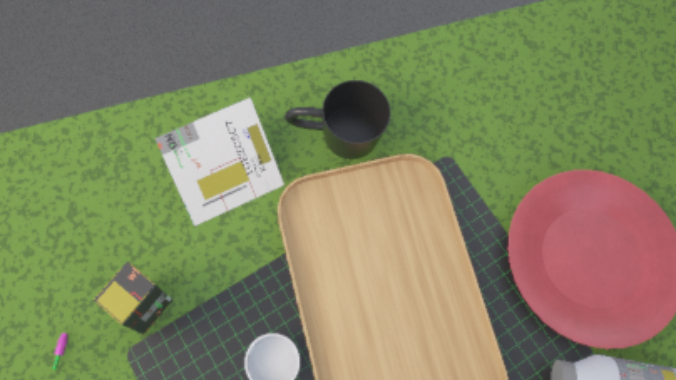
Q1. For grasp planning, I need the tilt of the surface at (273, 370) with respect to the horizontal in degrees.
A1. 0°

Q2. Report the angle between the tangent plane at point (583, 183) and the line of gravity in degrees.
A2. 74°

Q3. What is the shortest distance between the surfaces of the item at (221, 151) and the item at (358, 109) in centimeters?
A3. 2.7cm

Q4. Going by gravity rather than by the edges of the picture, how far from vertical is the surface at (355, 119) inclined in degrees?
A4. 90°

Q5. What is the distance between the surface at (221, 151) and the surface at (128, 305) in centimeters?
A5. 18.5cm

